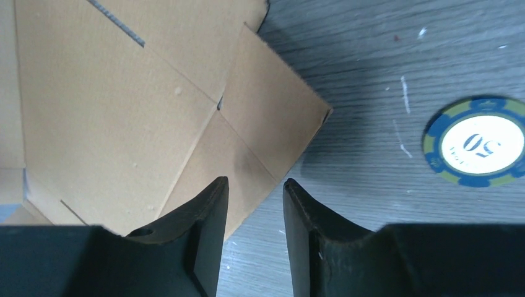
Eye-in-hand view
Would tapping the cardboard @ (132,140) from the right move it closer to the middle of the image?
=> No
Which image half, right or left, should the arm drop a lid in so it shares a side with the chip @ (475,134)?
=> Right
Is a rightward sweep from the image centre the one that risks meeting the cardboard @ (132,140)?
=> No
